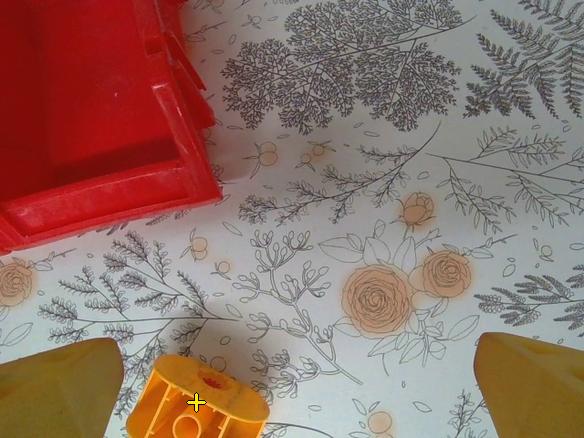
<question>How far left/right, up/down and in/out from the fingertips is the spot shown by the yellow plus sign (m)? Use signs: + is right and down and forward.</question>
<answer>(-0.048, 0.078, 0.046)</answer>
